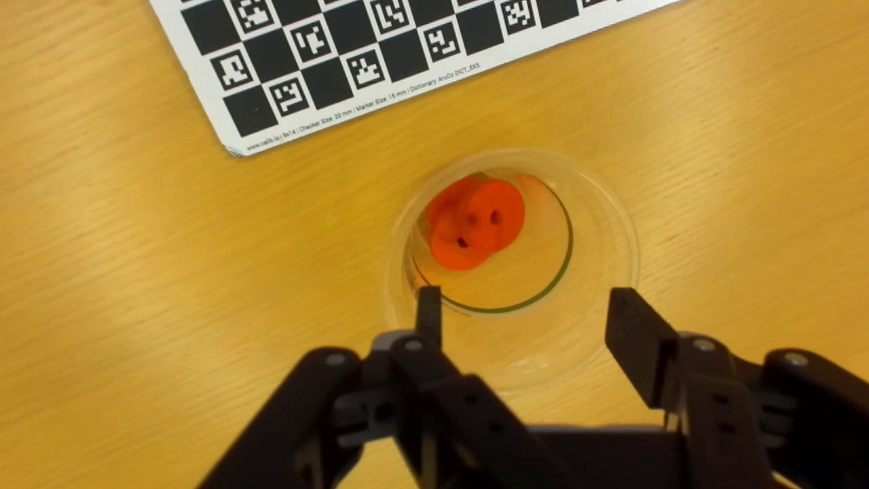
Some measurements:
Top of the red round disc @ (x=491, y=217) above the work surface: 22 millimetres.
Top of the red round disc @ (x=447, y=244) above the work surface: 18 millimetres.
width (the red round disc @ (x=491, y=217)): 38 millimetres.
